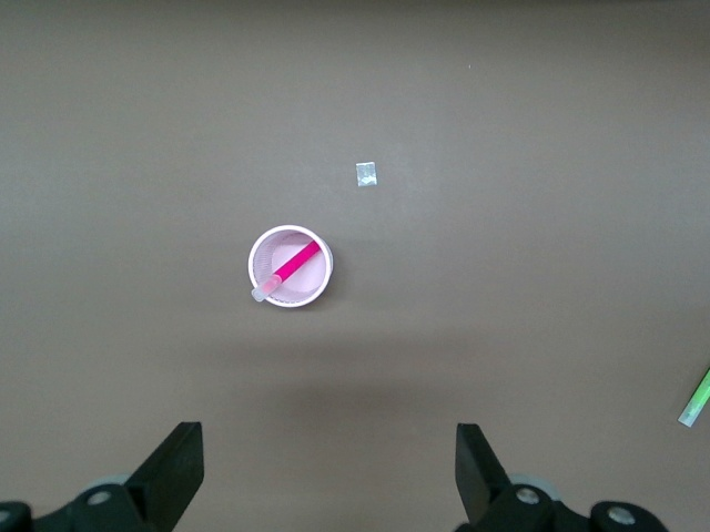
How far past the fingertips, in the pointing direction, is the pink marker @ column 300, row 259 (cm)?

That'd be 35.0 cm.

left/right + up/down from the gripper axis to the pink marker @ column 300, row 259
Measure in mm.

Shift 59 mm left and 45 mm up.

